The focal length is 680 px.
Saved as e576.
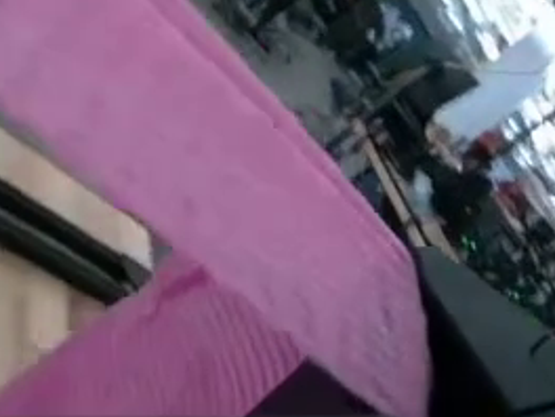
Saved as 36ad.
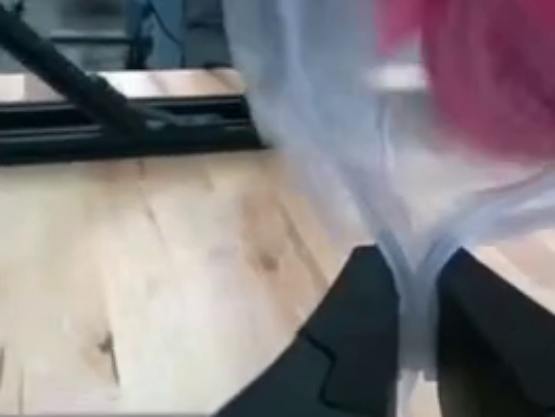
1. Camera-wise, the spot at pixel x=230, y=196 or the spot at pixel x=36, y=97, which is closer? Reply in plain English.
the spot at pixel x=230, y=196
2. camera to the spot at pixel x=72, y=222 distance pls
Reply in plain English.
0.47 meters from the camera.
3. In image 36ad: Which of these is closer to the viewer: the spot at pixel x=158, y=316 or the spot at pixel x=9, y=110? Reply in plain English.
The spot at pixel x=158, y=316 is nearer the lens.
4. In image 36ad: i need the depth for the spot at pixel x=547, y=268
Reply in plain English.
I'd estimate 0.46 meters.
